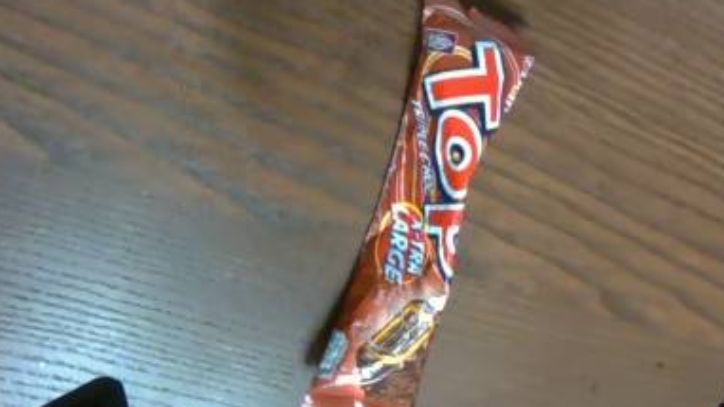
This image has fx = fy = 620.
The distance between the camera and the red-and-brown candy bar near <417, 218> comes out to 23.9 centimeters.
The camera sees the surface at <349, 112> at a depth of 24.9 centimeters.
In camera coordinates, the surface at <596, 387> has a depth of 29.1 centimeters.
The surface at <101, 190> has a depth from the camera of 23.5 centimeters.
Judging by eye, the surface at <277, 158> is 24.6 centimeters from the camera.
